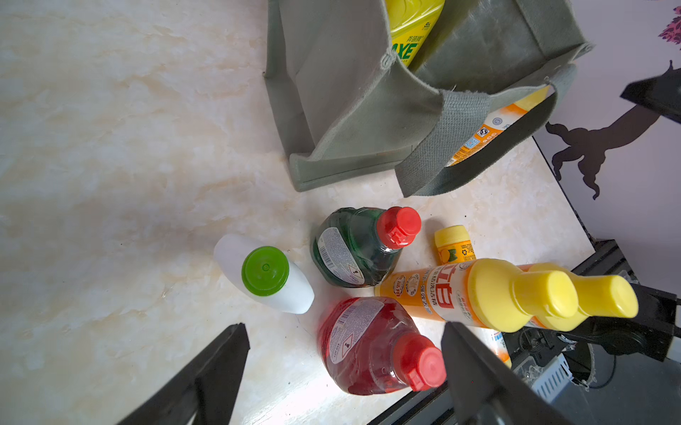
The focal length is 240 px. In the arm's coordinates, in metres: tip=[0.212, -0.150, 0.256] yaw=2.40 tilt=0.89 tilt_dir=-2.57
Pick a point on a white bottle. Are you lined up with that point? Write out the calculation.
White bottle: pixel (256, 266)
Where the gripper would land if lowered straight down: (287, 315)
Gap right in the picture ≈ -0.038 m
Gap up in the picture ≈ 0.031 m
Picture right, in the arm's axes = (cos(yaw), sin(yaw)) = (cos(2.40), sin(2.40)) = (-0.737, 0.675)
Picture up, in the arm's axes = (-sin(yaw), cos(yaw)) = (-0.675, -0.737)
Move = gap right × picture right + gap up × picture up = -0.038 × (-0.737, 0.675) + 0.031 × (-0.675, -0.737) = (0.007, -0.048) m
Goal = tip + move = (0.212, -0.150) + (0.007, -0.048) = (0.219, -0.198) m
Length of the move = √(0.007² + (-0.048)²) = 0.049 m
Lined up (within 0.02 m)? 0.049 ≥ 0.02, so no
